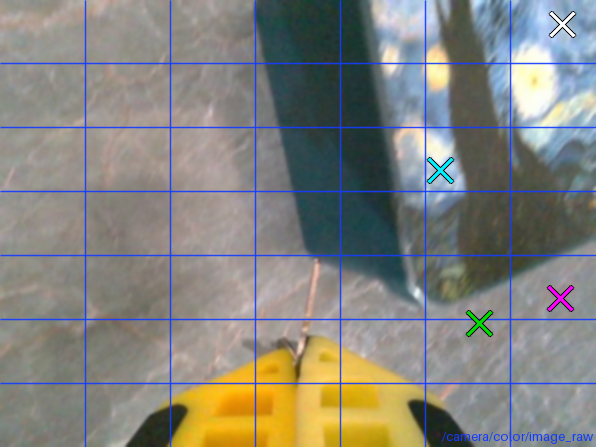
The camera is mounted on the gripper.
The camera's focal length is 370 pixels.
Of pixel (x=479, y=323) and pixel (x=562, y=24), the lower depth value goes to pixel (x=562, y=24).
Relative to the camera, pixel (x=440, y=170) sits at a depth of 4.0 inches.
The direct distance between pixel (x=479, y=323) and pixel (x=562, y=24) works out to 6.4 inches.
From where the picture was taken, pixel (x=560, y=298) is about 9.8 inches away.
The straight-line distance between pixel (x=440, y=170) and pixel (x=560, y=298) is 8.4 inches.
